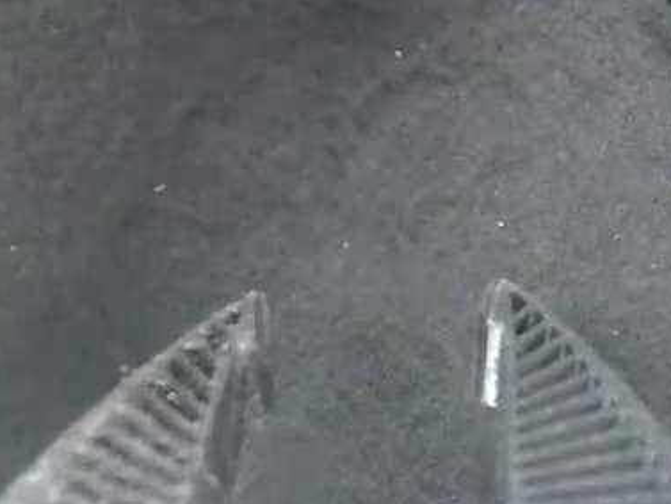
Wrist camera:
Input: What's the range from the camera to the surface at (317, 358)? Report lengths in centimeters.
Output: 15.1 cm, roughly.
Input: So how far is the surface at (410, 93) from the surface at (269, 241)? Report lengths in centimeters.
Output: My estimate is 4.1 cm.
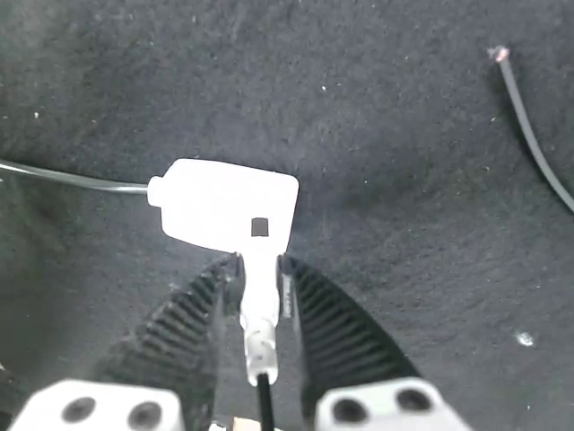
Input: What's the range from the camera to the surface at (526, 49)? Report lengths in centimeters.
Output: 12.7 cm, roughly.
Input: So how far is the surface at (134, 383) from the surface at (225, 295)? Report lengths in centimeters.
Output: My estimate is 3.8 cm.
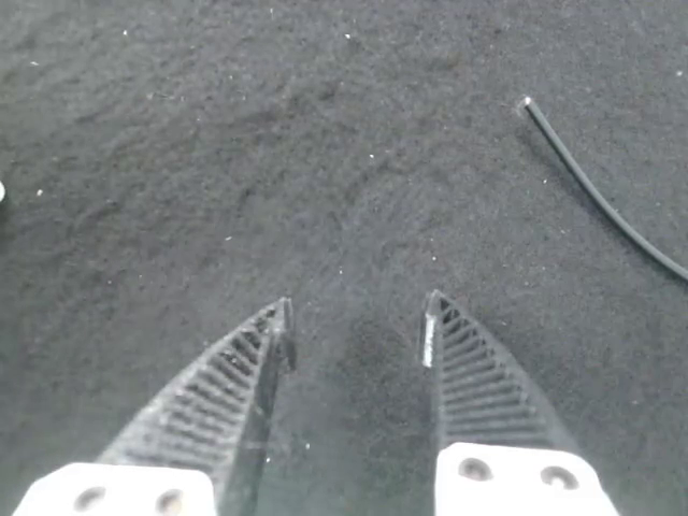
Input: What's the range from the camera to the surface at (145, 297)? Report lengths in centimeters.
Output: 14.9 cm, roughly.
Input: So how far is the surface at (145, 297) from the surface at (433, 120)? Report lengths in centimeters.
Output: My estimate is 11.1 cm.
